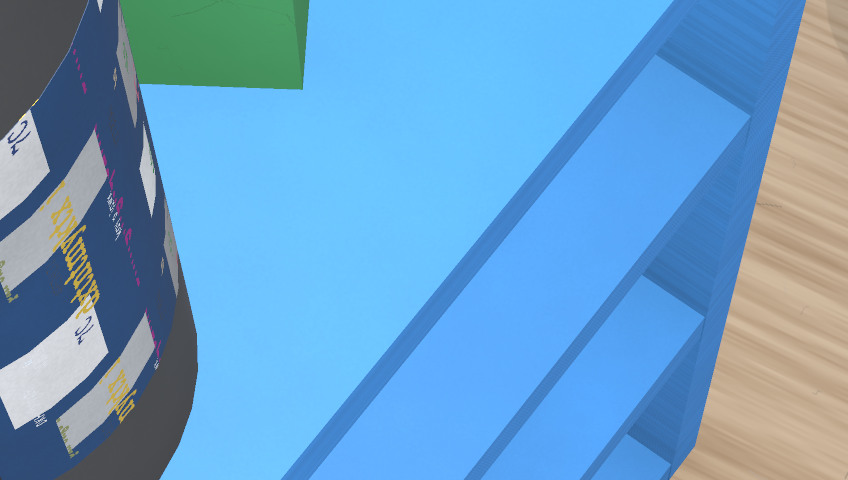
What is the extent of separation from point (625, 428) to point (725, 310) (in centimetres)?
5.5

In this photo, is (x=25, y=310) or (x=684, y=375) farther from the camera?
(x=684, y=375)

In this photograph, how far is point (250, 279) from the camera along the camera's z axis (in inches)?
19.84

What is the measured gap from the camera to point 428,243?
0.507 metres

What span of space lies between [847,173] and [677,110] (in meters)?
0.322

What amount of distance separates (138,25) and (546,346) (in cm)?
17.9

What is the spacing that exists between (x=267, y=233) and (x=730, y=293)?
31.9 cm

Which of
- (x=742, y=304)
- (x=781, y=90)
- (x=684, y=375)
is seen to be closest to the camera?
(x=781, y=90)

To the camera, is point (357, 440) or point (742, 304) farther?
point (742, 304)

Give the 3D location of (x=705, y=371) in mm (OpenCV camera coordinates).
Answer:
(92, 43, 851)

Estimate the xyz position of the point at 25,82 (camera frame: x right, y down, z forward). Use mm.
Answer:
(-52, -21, 340)

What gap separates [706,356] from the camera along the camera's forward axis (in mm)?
834

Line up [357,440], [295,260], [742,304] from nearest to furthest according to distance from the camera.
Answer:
[295,260] < [357,440] < [742,304]

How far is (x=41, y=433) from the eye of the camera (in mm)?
426

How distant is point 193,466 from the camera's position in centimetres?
48.8

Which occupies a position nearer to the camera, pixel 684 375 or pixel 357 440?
pixel 357 440

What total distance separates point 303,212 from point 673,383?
1.179 ft

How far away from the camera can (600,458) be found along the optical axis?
778mm

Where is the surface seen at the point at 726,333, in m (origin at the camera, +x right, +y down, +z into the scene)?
(0.111, 0.034, 0.950)

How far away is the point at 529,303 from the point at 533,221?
2.3cm

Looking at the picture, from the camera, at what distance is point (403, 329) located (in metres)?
0.499

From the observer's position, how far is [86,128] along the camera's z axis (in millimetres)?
368

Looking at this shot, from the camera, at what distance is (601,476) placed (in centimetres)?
91.0
